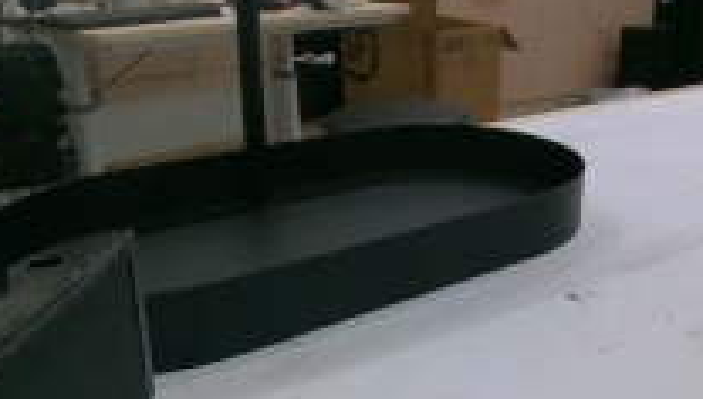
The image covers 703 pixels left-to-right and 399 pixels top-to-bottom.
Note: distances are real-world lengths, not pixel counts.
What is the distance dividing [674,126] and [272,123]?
1.669 metres

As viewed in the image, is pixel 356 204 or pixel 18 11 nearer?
pixel 356 204

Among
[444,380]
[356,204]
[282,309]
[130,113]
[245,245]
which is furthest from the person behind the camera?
[130,113]

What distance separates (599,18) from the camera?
3.334 metres

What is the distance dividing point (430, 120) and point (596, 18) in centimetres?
222.1

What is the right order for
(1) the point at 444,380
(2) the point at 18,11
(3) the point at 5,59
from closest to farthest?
1. (1) the point at 444,380
2. (2) the point at 18,11
3. (3) the point at 5,59

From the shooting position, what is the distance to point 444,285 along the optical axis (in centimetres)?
31.0

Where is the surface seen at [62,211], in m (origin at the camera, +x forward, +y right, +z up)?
(0.369, -0.138, -0.006)

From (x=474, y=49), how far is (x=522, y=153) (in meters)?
2.011

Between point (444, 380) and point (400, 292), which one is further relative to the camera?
point (400, 292)

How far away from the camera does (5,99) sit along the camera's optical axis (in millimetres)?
2500

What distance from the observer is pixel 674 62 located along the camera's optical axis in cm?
153.2

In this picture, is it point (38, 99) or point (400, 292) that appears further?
point (38, 99)

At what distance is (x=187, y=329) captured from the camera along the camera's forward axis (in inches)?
10.12

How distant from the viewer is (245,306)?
26.3 centimetres

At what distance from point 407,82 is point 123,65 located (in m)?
0.878

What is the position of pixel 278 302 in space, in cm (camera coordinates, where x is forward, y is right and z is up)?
(26.9, -2.6, -3.8)

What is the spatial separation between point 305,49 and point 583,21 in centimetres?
151.2

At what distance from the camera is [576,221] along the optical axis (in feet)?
1.159

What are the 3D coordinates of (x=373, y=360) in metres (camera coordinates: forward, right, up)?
(0.257, 0.008, -0.057)

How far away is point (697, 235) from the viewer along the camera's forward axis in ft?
1.146

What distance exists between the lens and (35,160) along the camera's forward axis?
2.584 m

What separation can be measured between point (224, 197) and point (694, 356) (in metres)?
0.256
